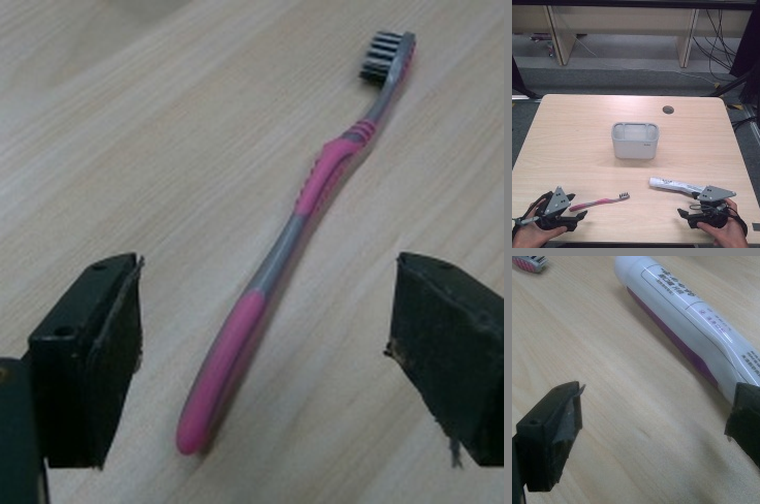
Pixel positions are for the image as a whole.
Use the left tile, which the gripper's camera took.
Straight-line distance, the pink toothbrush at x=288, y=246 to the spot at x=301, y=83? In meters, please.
~0.086 m.
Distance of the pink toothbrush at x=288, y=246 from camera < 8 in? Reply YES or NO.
YES.
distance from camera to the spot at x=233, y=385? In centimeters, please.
~13.5 cm.
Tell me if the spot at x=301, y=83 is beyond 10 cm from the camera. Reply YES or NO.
YES.
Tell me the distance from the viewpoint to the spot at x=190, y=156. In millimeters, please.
~180 mm.
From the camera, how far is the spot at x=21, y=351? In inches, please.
~5.6 in.
